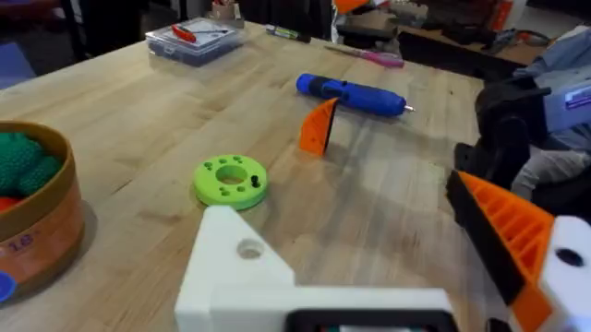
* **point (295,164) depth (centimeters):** 47.3
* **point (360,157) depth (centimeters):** 51.0
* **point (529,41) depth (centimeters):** 175.0
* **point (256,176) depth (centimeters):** 39.6
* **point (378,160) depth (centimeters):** 51.0
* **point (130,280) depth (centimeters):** 30.2
